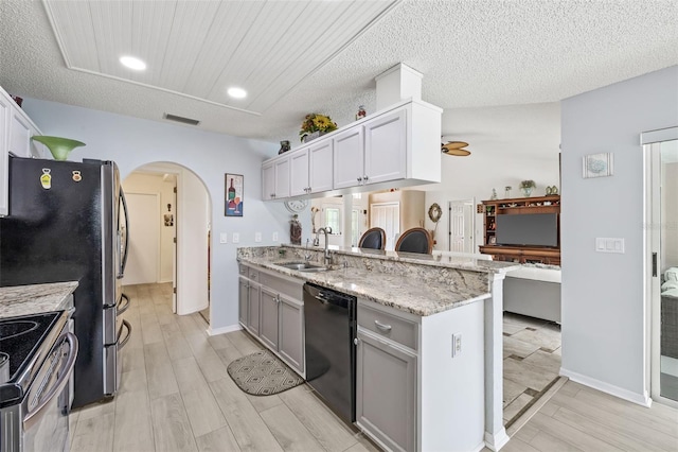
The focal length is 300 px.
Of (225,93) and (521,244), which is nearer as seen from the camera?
(225,93)

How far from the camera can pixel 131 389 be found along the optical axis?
239 centimetres

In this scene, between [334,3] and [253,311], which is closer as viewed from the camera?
[334,3]

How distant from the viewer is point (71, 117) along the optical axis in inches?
113

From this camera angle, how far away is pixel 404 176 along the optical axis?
2088mm

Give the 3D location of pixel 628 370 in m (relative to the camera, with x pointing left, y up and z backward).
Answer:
(-2.24, -1.12, -2.28)

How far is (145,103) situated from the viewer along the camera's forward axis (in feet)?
9.25

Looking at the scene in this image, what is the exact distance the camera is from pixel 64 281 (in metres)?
2.06

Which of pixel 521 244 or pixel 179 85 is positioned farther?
pixel 521 244

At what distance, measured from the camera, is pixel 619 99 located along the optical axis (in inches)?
91.8

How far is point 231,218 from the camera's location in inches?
150

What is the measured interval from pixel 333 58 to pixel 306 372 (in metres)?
2.39

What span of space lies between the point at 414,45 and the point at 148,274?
6.95 meters

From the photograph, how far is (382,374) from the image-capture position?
1678 mm

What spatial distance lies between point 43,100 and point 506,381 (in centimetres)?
486

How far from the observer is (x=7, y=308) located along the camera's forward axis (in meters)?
1.46

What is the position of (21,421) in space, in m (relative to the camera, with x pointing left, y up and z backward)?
(0.89, -0.55, -0.83)

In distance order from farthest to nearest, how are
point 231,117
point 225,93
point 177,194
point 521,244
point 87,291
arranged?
point 521,244, point 177,194, point 231,117, point 225,93, point 87,291

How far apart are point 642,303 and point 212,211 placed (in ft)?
13.8

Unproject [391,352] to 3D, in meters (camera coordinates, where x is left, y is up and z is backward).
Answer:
(-0.29, -0.69, -1.62)

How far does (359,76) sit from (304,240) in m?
2.66

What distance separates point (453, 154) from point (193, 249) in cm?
435

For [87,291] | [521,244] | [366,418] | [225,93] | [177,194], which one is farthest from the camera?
[521,244]
